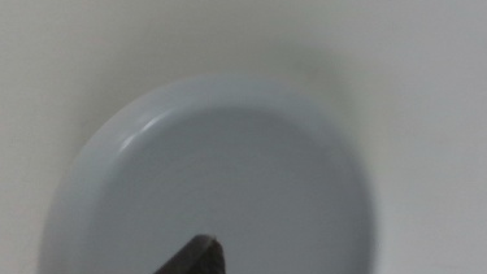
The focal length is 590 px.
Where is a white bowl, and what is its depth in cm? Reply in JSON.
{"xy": [220, 160], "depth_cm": 32.8}
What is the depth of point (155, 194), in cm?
32.9
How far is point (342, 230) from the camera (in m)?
0.304
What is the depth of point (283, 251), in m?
0.310
